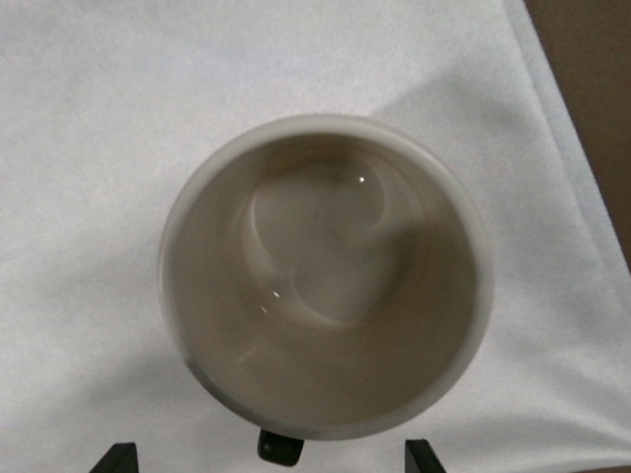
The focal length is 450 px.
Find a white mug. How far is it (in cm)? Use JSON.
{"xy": [327, 256], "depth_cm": 20.9}
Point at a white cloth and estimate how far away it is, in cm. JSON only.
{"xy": [74, 111], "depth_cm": 20.6}
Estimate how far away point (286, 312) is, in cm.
21.3
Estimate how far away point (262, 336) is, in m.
0.192
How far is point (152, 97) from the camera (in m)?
0.200
